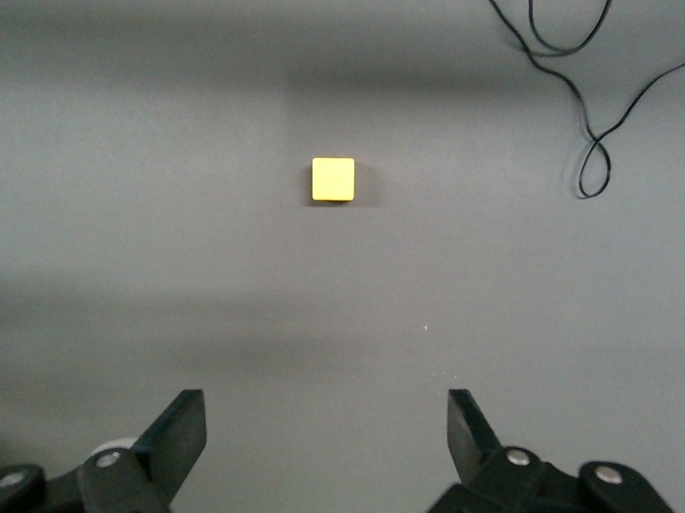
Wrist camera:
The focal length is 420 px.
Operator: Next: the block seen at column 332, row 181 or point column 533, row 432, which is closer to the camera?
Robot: The block seen at column 332, row 181
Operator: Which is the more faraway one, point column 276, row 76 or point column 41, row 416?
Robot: Point column 41, row 416
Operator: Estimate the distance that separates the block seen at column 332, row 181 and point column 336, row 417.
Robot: 343 millimetres
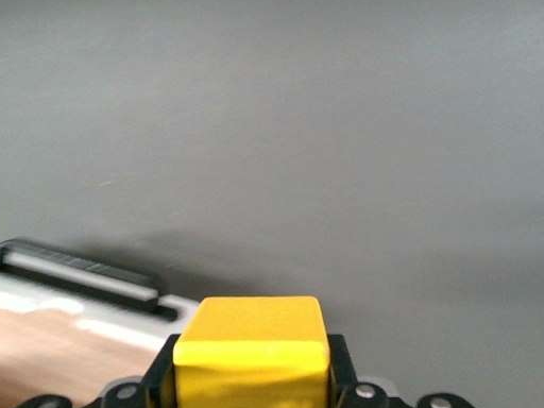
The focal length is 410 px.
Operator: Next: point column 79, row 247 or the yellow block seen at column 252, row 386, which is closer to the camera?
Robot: The yellow block seen at column 252, row 386
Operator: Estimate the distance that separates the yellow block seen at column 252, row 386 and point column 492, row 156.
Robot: 419 millimetres
